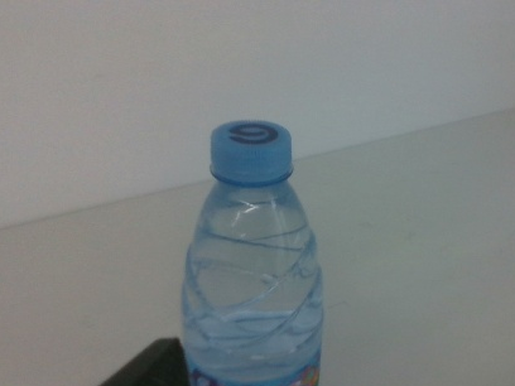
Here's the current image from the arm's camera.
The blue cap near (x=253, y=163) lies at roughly 21 cm from the camera.
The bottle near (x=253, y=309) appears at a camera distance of 23 cm.
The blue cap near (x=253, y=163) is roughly 3 cm across.
